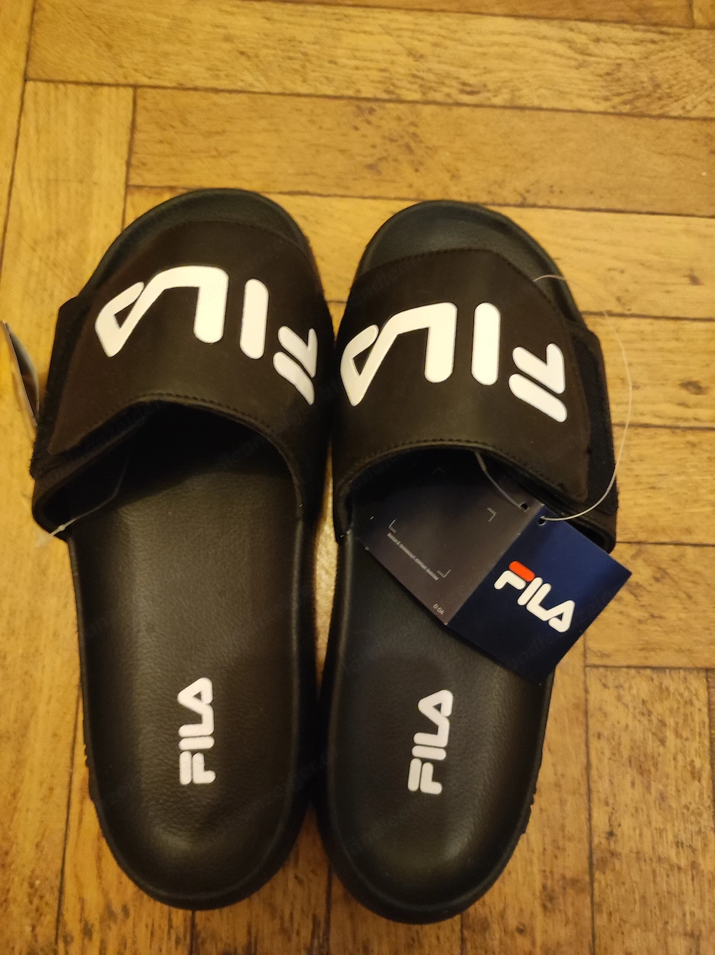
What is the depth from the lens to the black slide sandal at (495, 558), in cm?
25.5
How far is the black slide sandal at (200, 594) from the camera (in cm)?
24.7
